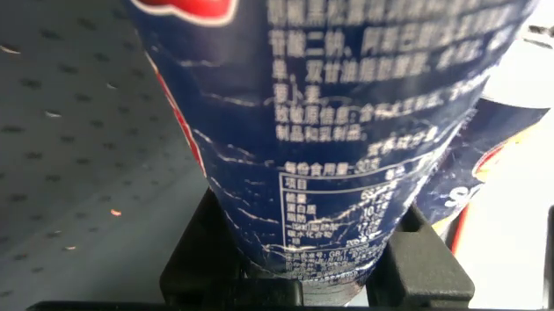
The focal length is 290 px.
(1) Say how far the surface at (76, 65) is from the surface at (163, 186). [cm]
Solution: 16 centimetres
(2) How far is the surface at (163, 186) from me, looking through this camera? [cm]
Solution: 33 centimetres
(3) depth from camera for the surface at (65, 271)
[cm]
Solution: 27 centimetres
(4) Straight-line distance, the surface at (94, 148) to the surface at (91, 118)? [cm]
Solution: 3 centimetres
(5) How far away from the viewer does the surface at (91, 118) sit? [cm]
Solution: 23 centimetres
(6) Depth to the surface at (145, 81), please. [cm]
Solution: 26 centimetres
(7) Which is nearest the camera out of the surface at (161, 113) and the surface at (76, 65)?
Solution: the surface at (76, 65)
